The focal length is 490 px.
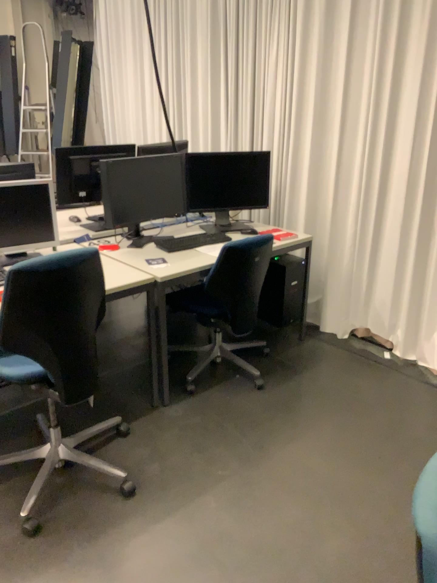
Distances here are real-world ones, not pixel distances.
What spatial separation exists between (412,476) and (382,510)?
26cm

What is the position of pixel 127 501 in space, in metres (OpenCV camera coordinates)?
(-0.36, 0.86, 1.95)

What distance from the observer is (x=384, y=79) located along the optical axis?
271cm

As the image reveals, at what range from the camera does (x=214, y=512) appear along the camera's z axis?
190 cm

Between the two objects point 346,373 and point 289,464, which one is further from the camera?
point 346,373

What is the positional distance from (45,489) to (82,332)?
70 cm

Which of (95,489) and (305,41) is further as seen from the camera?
(305,41)

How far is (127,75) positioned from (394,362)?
354 cm

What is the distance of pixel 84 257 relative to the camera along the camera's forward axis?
5.68ft

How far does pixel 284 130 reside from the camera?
3.28 metres

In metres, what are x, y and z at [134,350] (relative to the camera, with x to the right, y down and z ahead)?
(-0.54, 0.43, 3.19)

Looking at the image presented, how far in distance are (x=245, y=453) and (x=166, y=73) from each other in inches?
126

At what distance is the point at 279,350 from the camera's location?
3.17 m

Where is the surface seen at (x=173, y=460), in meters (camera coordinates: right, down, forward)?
(-0.20, 0.78, 2.18)

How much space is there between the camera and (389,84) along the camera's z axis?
2.69 m

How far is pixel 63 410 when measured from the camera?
7.95ft

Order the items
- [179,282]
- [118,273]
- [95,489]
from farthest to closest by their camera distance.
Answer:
[179,282], [118,273], [95,489]

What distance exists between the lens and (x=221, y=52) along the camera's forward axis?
3592 mm

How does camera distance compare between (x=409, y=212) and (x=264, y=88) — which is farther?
(x=264, y=88)

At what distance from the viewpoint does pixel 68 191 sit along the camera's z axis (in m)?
3.07

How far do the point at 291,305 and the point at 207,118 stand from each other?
5.56 feet

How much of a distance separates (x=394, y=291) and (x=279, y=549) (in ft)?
5.74

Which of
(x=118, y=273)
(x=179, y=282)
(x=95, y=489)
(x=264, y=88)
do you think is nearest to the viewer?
(x=95, y=489)
